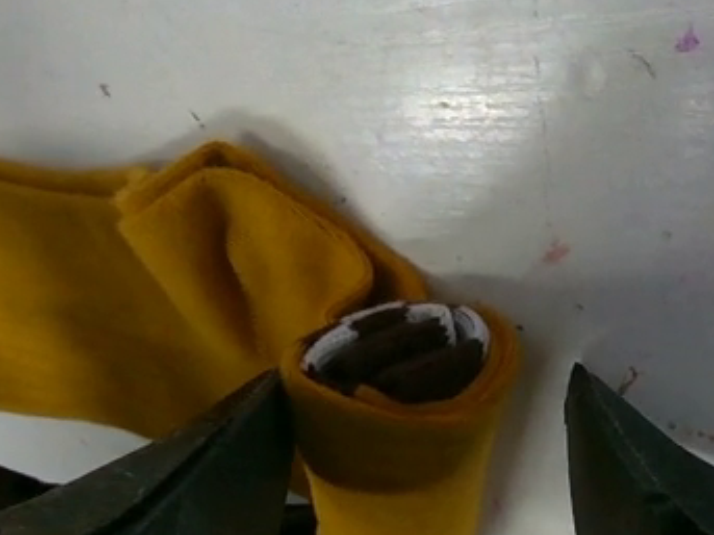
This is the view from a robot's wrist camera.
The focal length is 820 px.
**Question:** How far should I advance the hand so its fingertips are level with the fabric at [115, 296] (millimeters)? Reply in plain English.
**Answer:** The forward offset of the fabric at [115, 296] from the gripper's fingertips along the gripper's pointing direction is 45 mm.

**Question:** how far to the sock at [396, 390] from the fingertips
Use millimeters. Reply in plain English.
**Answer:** From the fingertips, the distance to the sock at [396, 390] comes to 11 mm.

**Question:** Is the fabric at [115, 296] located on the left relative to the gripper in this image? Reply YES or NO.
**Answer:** YES

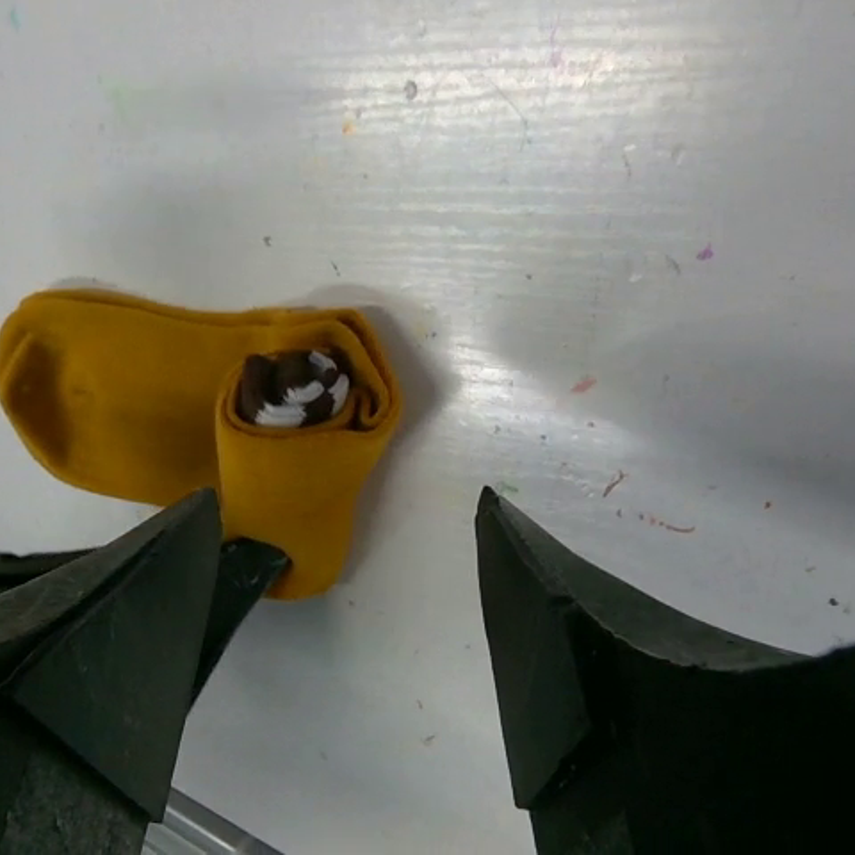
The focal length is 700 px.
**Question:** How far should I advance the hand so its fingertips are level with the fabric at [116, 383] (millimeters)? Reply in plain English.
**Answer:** The forward offset of the fabric at [116, 383] from the gripper's fingertips along the gripper's pointing direction is 99 mm.

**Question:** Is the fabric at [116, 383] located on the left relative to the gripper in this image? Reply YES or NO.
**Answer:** YES

